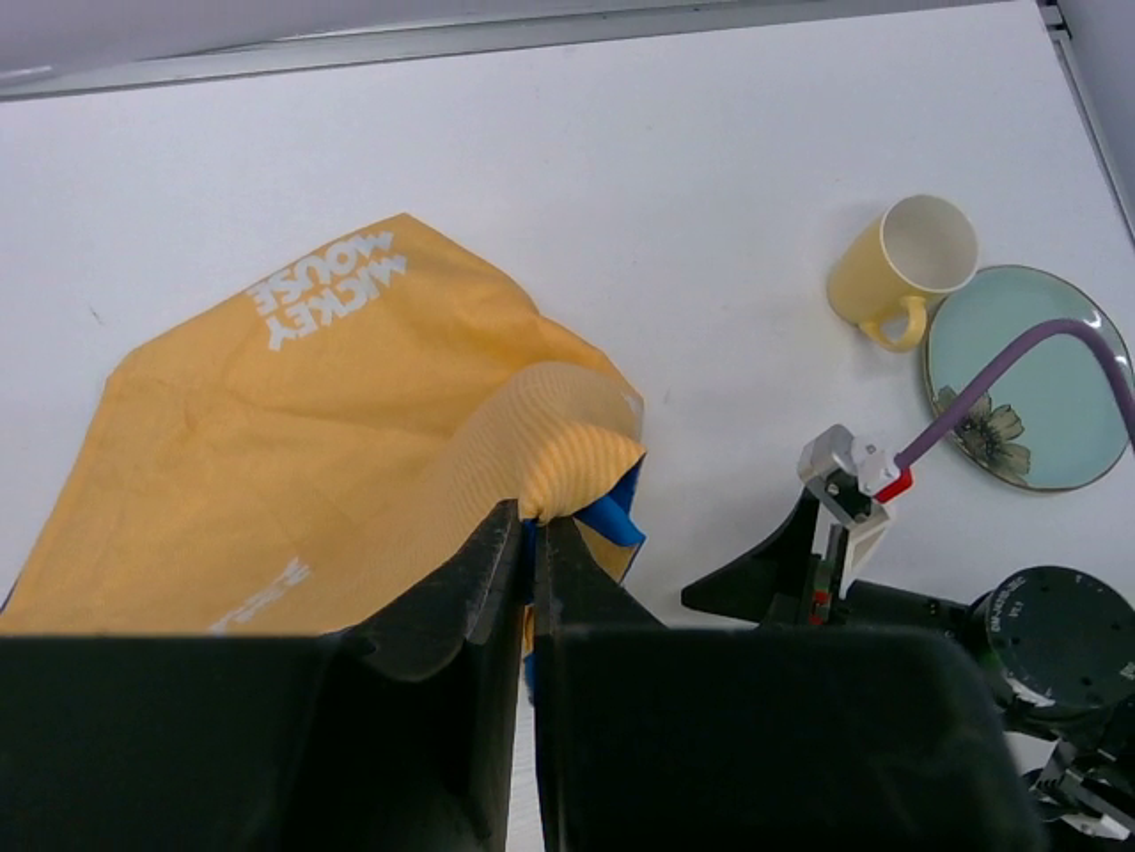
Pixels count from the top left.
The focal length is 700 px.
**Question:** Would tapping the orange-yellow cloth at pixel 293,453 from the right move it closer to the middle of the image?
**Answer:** no

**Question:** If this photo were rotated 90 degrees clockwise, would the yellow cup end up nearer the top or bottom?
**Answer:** bottom

